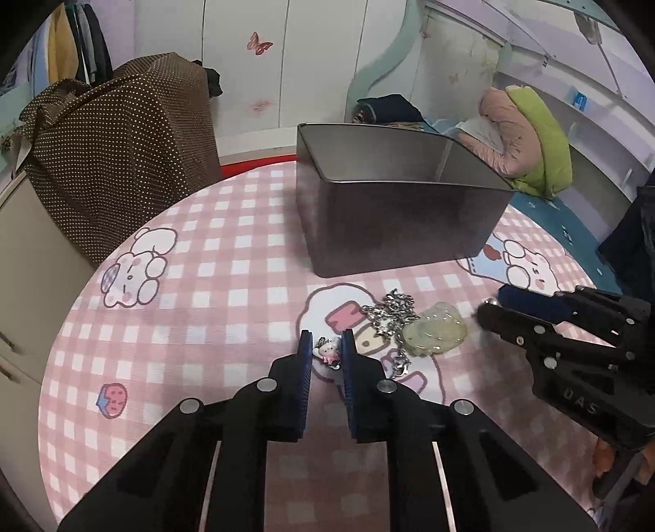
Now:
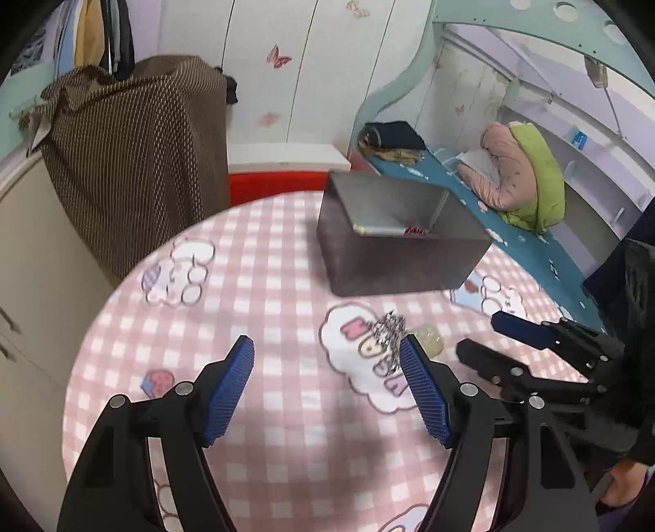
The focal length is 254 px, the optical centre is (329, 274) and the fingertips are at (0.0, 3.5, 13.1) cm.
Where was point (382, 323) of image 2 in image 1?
[382, 307]
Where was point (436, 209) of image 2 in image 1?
[440, 162]
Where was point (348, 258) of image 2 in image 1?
[322, 220]
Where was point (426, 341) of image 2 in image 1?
[444, 326]
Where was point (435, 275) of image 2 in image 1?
[448, 239]
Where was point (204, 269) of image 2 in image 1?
[163, 260]
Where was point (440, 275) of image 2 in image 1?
[454, 239]
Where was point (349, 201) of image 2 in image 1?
[320, 151]
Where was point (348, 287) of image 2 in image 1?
[330, 262]
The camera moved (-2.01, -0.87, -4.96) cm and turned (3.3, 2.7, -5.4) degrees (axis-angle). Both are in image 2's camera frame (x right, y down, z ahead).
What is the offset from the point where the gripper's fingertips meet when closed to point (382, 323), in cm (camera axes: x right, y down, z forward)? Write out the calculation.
Same point in image 1: (382, 307)
Lens distortion: small
Without the rotation = (382, 307) rotated by (-3.3, -2.7, 5.4) degrees = (366, 326)
Disparity in x = 366 - 382 = -16 px
Pixels from centre = 366 - 329 = 37 px
Depth = (focal length × move right - pixels from centre × move ahead) / disparity = (254 × (-2.01) - 37 × (-4.96)) / (-16) = (-510.54 - (-183.52)) / (-16) = -327.02 / (-16) = 20.4 cm
Right of the camera ≈ 4.4 cm
Down from the camera ≈ 4.1 cm
Offset = (right, down, depth) - fingertips = (4.4, 4.1, 20.4) - (0.0, 3.5, 13.1) = (4.4, 0.6, 7.3) cm
Between the fingers? no
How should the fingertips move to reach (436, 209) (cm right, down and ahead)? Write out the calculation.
Same point in image 1: (440, 162)
Lens distortion: too large to triangulate
Depth ≈ 27.7 cm
Right of the camera ≈ 12.8 cm
Down from the camera ≈ -7.7 cm
Offset = (right, down, depth) - fingertips = (12.8, -7.7, 27.7) - (0.0, 3.5, 13.1) = (12.8, -11.2, 14.6) cm
Between the fingers? no
